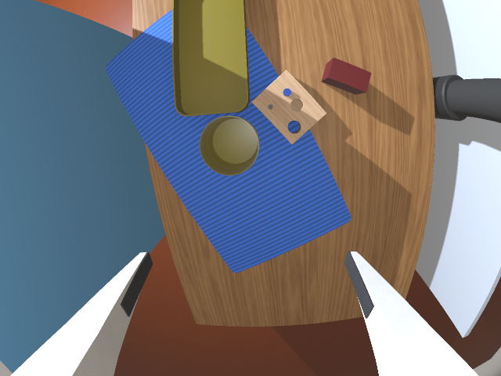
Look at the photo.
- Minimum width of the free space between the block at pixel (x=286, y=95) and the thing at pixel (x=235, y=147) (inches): 1
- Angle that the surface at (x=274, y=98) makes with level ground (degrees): 0
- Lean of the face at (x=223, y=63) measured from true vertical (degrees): 90
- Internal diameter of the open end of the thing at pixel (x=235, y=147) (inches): 3
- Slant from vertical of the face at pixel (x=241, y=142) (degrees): 90
